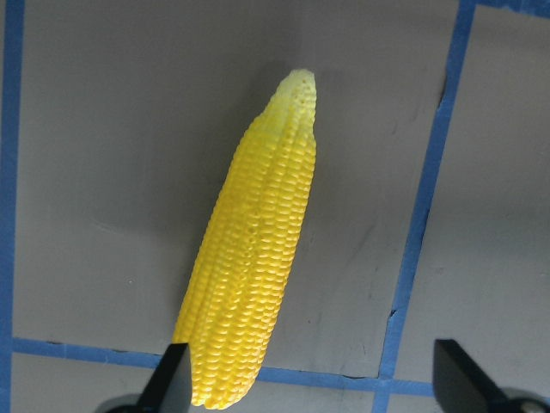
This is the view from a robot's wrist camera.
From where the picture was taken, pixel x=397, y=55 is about 0.22 m away.
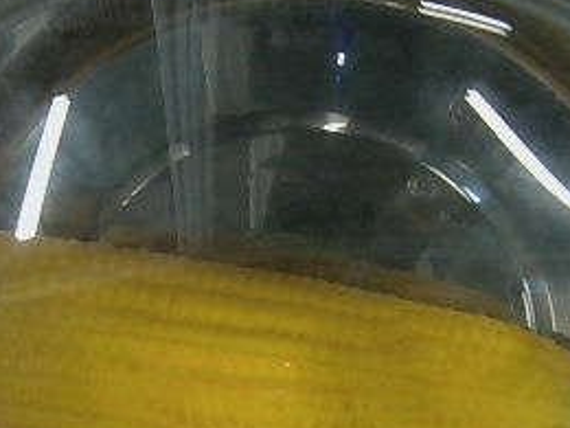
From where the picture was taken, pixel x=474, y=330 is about 0.22 m away.
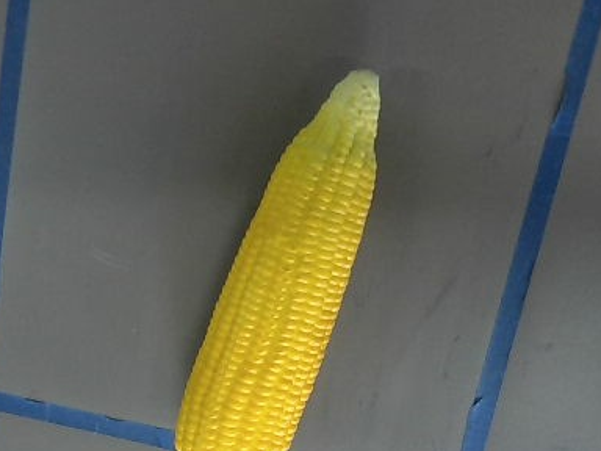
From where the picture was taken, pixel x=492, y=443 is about 0.33 m away.
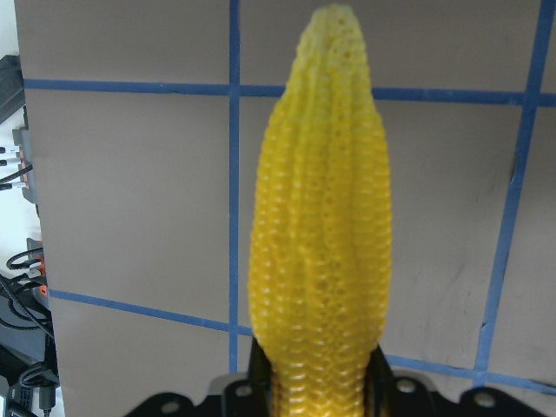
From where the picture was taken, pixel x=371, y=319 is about 0.12 m away.
